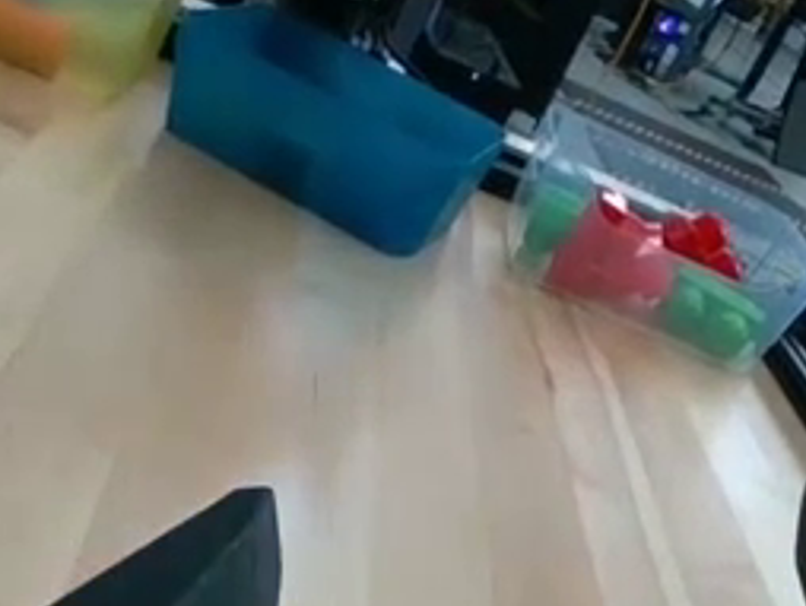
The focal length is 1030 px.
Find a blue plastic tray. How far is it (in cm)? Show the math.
Position in the image: (334, 131)
Opposite edges: (177, 46), (464, 202)
Span in the image = sqrt((464 - 177)^2 + (202 - 46)^2) = 327 px
Actual span: about 18.2 cm
Depth = focal length * actual span / span in the image = 1030 * 18.2 / 327 = 57.3 cm
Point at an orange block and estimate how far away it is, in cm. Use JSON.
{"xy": [1, 23], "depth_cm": 57.6}
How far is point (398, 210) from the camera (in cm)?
57.8
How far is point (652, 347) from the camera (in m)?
0.648
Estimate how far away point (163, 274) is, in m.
0.463
